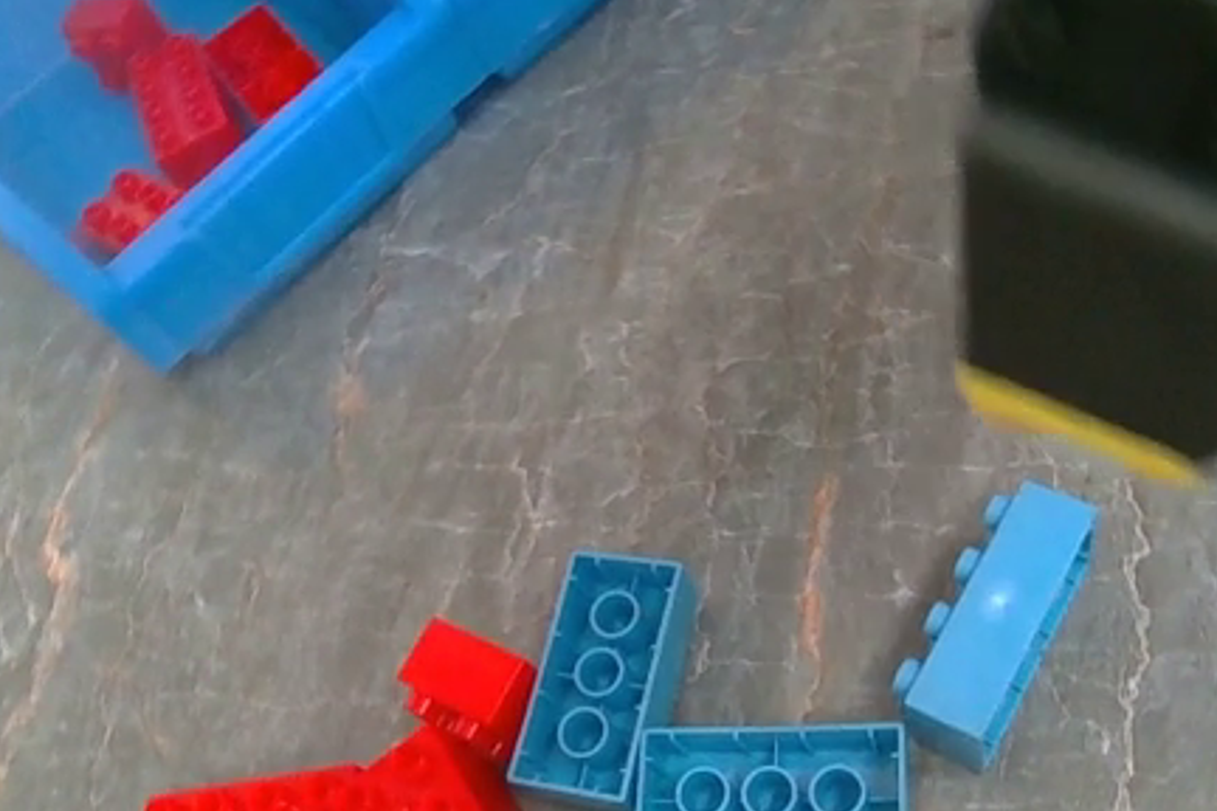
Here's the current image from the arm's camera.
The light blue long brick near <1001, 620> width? about 2.4 cm
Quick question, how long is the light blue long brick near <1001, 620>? about 6.7 cm
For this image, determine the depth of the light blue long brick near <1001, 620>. about 25.3 cm
